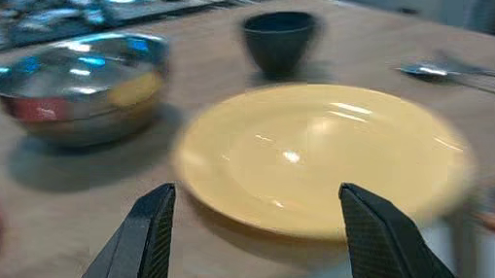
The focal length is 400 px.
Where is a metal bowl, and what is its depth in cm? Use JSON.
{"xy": [44, 86], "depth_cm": 40.5}
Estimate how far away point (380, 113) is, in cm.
33.8
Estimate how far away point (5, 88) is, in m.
0.394
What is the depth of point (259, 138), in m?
0.331
